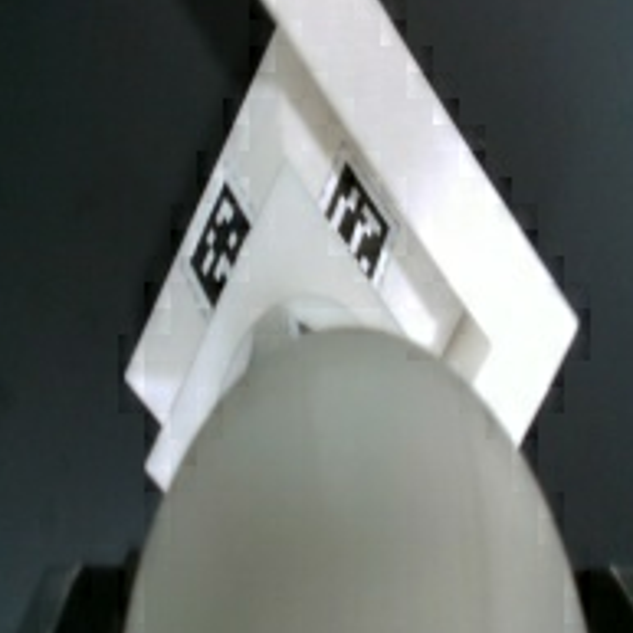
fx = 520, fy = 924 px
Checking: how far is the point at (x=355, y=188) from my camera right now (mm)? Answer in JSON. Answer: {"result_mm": 175}
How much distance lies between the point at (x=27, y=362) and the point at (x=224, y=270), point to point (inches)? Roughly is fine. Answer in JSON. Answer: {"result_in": 3}
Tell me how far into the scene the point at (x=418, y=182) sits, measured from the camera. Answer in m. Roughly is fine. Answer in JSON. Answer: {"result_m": 0.16}
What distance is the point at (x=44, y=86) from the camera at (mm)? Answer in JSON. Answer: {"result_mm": 178}
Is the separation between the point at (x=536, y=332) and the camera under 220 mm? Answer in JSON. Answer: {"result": true}
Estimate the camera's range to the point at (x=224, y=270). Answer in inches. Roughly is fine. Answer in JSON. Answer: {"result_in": 7}
